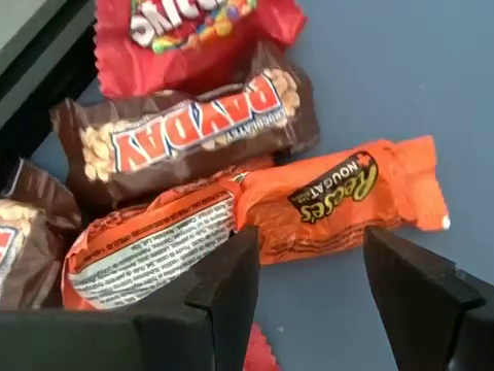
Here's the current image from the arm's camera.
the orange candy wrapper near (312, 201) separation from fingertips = 15 mm.
